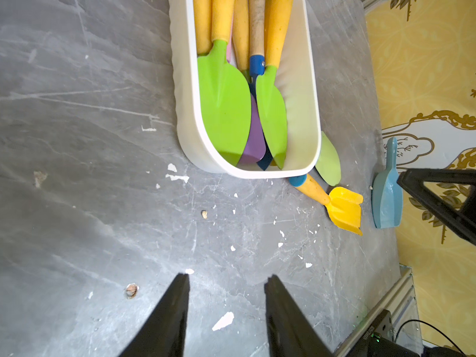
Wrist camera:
Is the white storage box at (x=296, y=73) found on the right side of the jaws from the camera's view?
Options: Yes | No
Yes
Teleop check: in the wrist view, should I jog up or down to line up with the white storage box, and how far?
Options: up by 8.0 cm | down by 8.0 cm
up by 8.0 cm
if the hand moves 50 cm straight ahead, does it still fall short of the white storage box
Options: Yes | No
No
